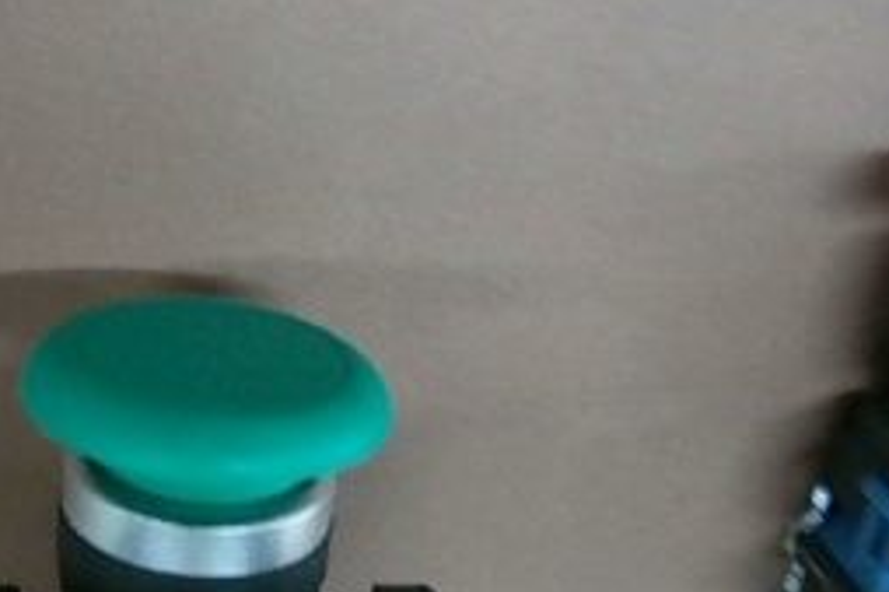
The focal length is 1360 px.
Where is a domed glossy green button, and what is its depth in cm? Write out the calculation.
Location: (215, 404)
Edge pixels: (37, 352), (377, 450)
Span in pixels = √((377 - 37)² + (450 - 352)²) = 354 px
Real span ≈ 3.5 cm
Distance = focal length × real span / span in pixels = 1360 × 3.5 / 354 = 13.4 cm
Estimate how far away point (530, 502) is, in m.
0.182
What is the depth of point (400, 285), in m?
0.169
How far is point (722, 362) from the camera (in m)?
0.181
